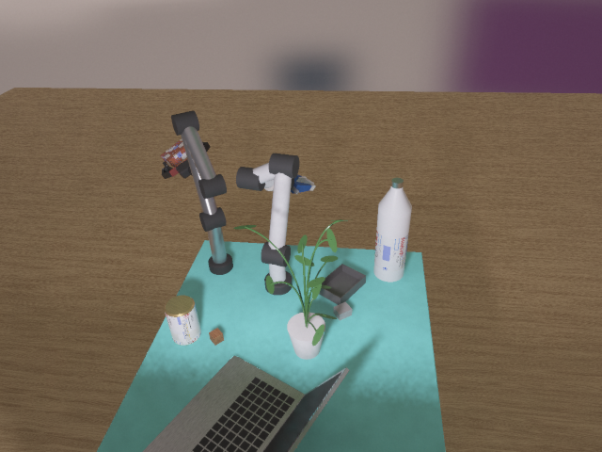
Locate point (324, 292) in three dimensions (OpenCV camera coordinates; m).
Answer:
(0.064, 0.185, 1.270)

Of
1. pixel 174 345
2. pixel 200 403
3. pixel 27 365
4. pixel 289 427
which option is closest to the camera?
pixel 289 427

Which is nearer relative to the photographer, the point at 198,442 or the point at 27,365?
the point at 198,442

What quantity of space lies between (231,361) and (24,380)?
1.630 metres

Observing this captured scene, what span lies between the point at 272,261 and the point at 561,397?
62.29 inches

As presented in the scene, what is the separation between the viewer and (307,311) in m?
1.053

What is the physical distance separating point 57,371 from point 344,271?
166.5 cm

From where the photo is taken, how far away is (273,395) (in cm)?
101.7

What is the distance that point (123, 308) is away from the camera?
254.7 centimetres

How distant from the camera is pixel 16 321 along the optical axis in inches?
98.24

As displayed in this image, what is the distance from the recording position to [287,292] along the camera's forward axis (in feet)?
4.244

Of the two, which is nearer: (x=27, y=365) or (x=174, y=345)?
(x=174, y=345)

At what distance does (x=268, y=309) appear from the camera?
1.250 m

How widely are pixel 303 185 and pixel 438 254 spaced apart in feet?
5.602

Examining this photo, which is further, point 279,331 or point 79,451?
point 79,451

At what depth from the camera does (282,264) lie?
1.224 meters

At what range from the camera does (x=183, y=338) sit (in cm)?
113.8

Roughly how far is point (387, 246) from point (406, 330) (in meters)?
0.229

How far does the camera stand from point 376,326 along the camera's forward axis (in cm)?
118.6

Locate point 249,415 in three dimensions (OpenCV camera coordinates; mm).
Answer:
(-110, 406, 977)

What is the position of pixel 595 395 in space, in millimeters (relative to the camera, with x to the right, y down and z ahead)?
(1292, 744, 2000)

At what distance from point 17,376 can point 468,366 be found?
85.00 inches

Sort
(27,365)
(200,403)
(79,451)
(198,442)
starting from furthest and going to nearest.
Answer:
(27,365) > (79,451) > (200,403) > (198,442)
